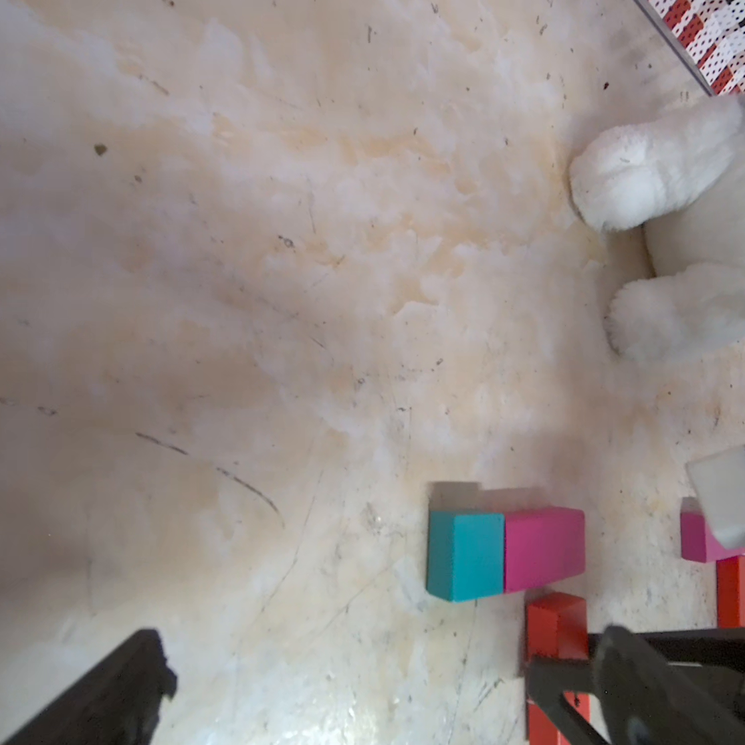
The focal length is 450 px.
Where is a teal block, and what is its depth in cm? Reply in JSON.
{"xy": [466, 536], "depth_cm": 17.1}
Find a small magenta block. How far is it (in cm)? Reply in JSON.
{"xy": [542, 533], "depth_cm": 19.8}
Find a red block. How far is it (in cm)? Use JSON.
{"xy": [733, 570], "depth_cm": 33.9}
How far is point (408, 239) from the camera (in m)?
0.184
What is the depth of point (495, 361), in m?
0.210
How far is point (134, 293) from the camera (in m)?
0.123
